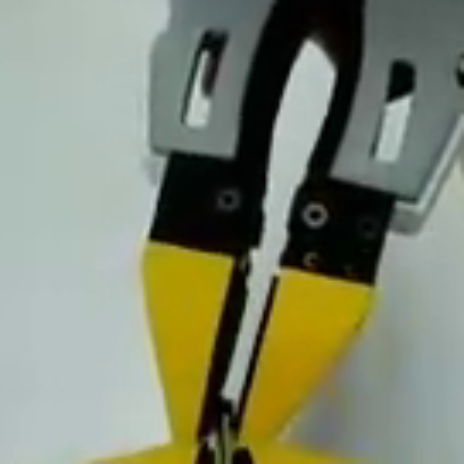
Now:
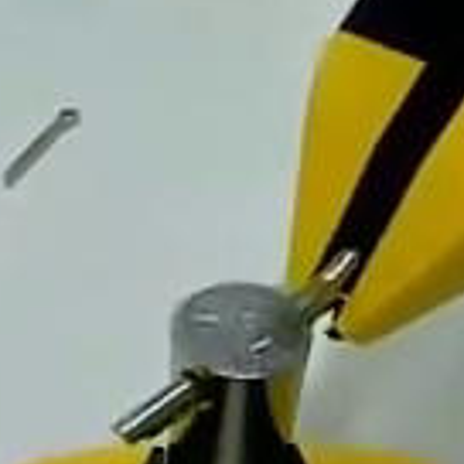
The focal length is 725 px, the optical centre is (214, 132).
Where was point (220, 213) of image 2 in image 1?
out of view
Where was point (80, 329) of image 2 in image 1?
out of view
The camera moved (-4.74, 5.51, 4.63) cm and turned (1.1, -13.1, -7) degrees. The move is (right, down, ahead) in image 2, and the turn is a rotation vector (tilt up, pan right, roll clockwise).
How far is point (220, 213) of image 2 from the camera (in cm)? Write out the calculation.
In image 1: out of view, so can't triangulate
Depth by eye ~ 23.1 cm
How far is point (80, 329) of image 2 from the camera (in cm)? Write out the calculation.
In image 1: out of view, so can't triangulate
Depth by eye ~ 18.0 cm
